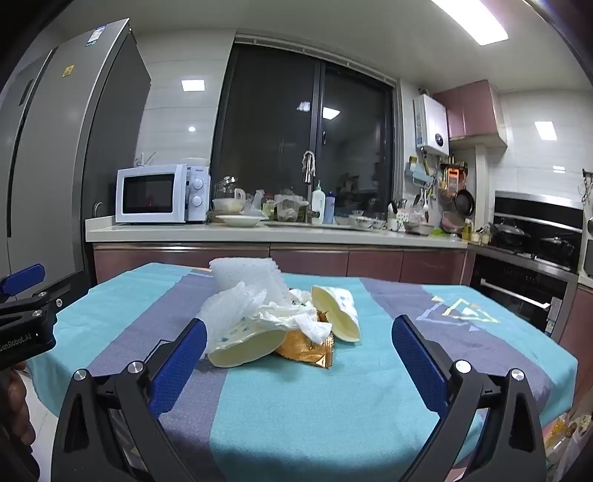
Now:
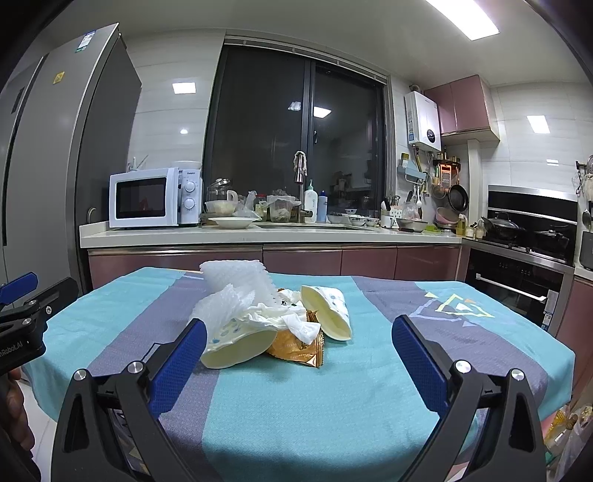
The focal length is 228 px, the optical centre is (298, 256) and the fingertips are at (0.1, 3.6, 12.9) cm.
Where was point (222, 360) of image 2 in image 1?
[231, 359]
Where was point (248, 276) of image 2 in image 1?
[260, 275]
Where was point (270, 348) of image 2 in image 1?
[279, 348]
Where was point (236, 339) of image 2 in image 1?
[246, 338]
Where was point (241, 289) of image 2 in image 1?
[253, 287]
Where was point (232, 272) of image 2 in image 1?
[243, 270]
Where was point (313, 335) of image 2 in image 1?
[324, 335]
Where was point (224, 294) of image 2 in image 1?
[236, 292]
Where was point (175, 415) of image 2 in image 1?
[182, 414]
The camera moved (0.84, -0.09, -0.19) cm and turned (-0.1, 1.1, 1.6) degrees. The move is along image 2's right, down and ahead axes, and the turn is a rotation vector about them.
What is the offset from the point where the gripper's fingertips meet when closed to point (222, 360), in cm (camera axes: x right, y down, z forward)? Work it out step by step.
Match in image 1: (231, 359)
Lens distortion: too large to triangulate
Depth ≈ 21.6 cm
Right of the camera ≈ -8.1 cm
Down from the camera ≈ 11.2 cm
From the fingertips = (right, down, depth) − fingertips = (-8.1, 11.2, 21.6) − (0.1, 3.6, 12.9) = (-8.2, 7.6, 8.7) cm
Between the fingers? no
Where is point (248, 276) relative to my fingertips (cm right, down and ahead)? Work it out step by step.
Match in image 1: (260, 275)
Lens distortion: small
Corrected for the turn = (260, 275) rotated by (0.1, -1.1, -1.6) degrees = (256, 276)
Disparity in x = 256 − 248 = 8 px, too small to triangulate
Depth ≈ 25.5 cm
Right of the camera ≈ -5.8 cm
Down from the camera ≈ 2.4 cm
From the fingertips = (right, down, depth) − fingertips = (-5.8, 2.4, 25.5) − (0.1, 3.6, 12.9) = (-5.9, -1.2, 12.6) cm
Between the fingers? no
